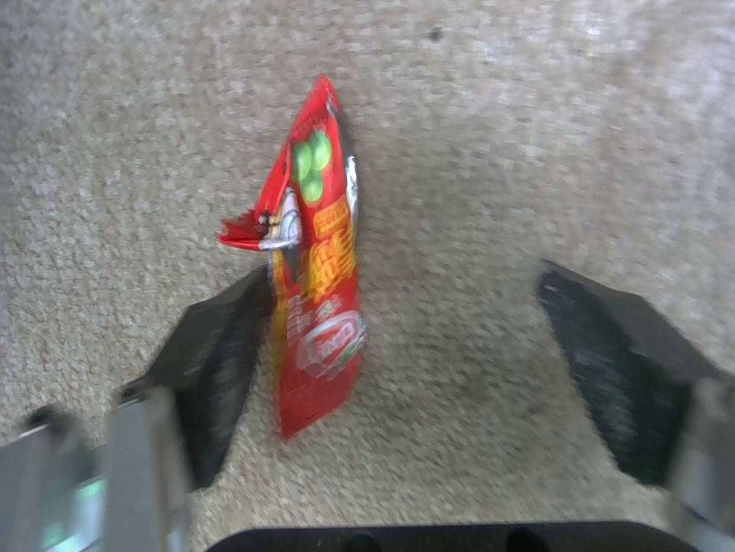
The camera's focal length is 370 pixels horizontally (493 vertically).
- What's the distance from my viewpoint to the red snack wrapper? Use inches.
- 4.7 inches
